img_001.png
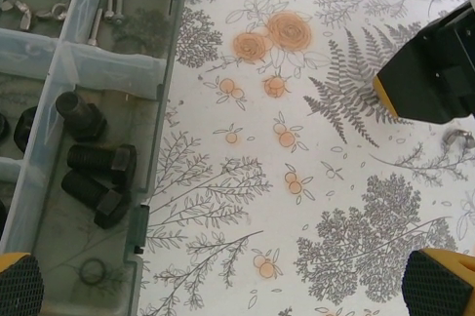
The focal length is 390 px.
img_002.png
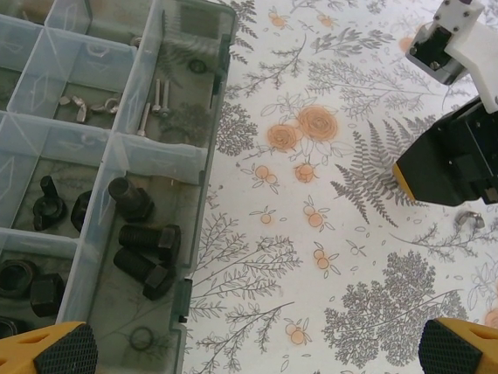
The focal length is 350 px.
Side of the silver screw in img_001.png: left.
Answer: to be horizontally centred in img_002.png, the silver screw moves right.
